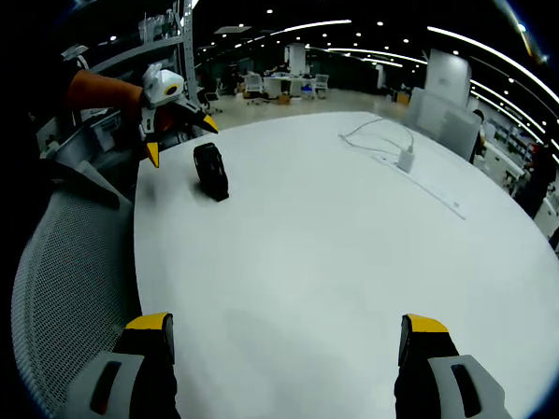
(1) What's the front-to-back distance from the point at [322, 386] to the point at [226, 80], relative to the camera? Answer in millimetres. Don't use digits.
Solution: four thousand one hundred fifty-eight millimetres
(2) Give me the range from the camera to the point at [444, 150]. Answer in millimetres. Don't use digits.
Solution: five hundred sixty-seven millimetres
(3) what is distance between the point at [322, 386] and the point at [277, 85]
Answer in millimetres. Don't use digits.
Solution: four thousand eight hundred fifty-six millimetres
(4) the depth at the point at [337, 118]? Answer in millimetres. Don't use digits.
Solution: seven hundred seven millimetres
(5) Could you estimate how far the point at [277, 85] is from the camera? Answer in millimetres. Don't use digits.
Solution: three thousand nine hundred sixteen millimetres
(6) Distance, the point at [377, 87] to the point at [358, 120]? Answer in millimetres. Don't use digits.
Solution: five thousand six hundred sixty-eight millimetres
